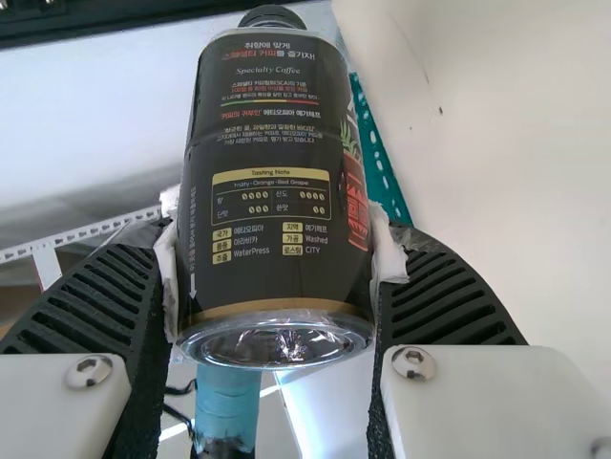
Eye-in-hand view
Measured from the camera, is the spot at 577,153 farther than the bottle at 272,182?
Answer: yes
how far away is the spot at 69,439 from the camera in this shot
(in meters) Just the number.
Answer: 0.053
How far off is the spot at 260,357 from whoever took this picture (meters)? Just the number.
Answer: 0.111
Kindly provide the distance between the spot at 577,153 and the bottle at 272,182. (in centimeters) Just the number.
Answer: 25.0
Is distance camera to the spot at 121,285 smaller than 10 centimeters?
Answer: yes
